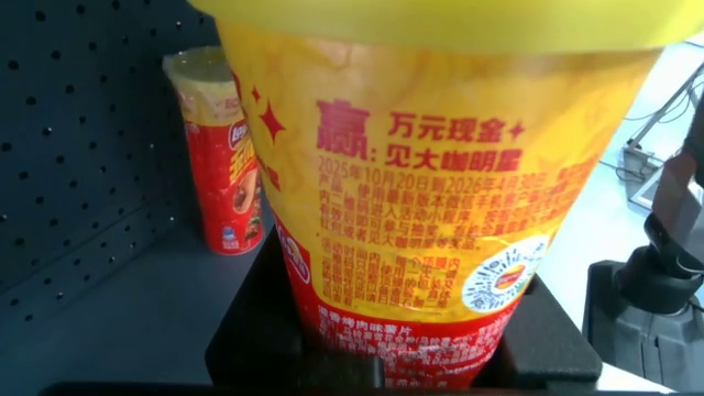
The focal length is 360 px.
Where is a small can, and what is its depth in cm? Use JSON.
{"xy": [220, 166], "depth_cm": 30.4}
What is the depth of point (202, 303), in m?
0.343
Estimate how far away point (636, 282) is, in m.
0.428
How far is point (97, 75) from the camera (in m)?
0.259
